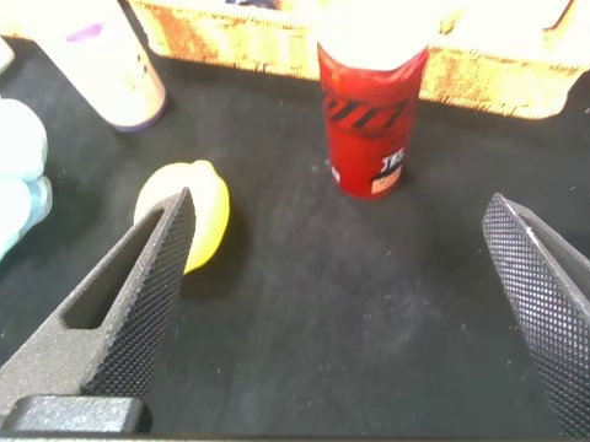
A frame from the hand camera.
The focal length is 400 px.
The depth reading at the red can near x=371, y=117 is 23 centimetres.
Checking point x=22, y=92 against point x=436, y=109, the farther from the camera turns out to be point x=22, y=92.
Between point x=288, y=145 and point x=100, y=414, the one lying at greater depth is point x=288, y=145.
